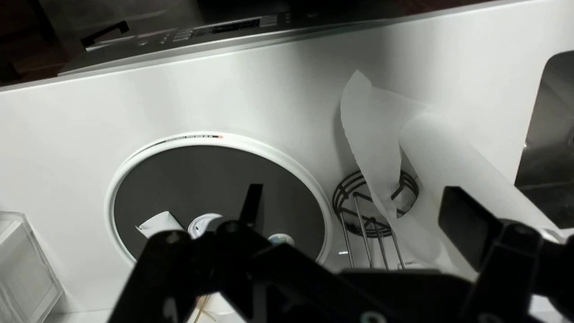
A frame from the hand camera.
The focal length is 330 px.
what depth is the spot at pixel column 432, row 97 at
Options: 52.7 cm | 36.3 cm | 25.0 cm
52.7 cm
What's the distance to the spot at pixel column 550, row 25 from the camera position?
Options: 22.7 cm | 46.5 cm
46.5 cm
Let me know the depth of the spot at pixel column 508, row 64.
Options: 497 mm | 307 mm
497 mm
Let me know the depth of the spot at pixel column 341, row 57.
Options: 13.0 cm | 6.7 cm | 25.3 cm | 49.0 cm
49.0 cm
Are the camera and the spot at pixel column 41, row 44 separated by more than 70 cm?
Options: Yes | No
Yes
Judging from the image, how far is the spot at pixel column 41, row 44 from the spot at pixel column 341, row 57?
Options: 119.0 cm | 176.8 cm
119.0 cm
